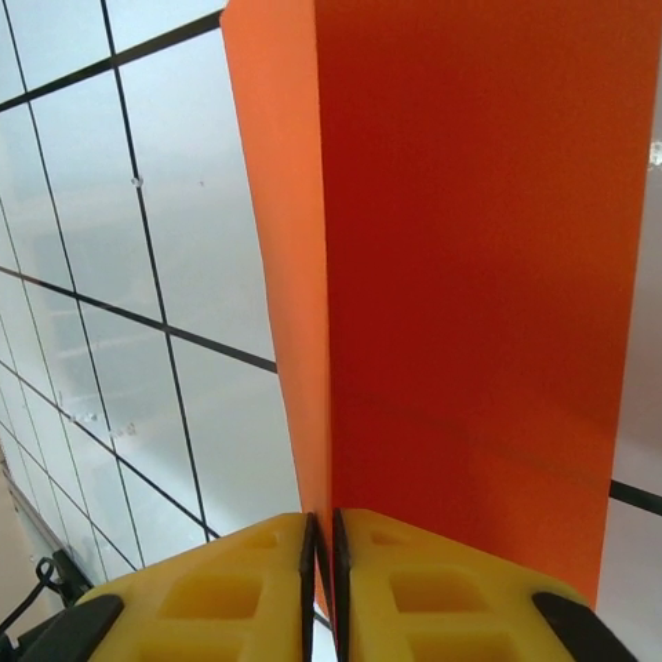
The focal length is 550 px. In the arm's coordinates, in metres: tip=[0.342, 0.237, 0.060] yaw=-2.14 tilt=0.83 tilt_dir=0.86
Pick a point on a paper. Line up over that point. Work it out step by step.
Paper: pixel (479, 277)
Where the gripper would land: (469, 441)
Error right in the image: about 0.000 m
Error up in the image: about 0.038 m
Image right, in the arm's axes = (cos(yaw), sin(yaw)) = (cos(-2.14), sin(-2.14)) = (-0.539, -0.842)
Image up, in the arm's axes = (-sin(yaw), cos(yaw)) = (0.842, -0.539)
Move = error right * image right + error up * image up = 0.000 * (-0.539, -0.842) + 0.038 * (0.842, -0.539) = (0.032, -0.020) m
Goal = tip + move = (0.342, 0.237) + (0.032, -0.020) = (0.374, 0.217) m
Distance to move = sqrt(0.032^2 + (-0.020)^2) = 0.038 m
Lined up already (within 0.02 m)? 0.038 >= 0.02, so no
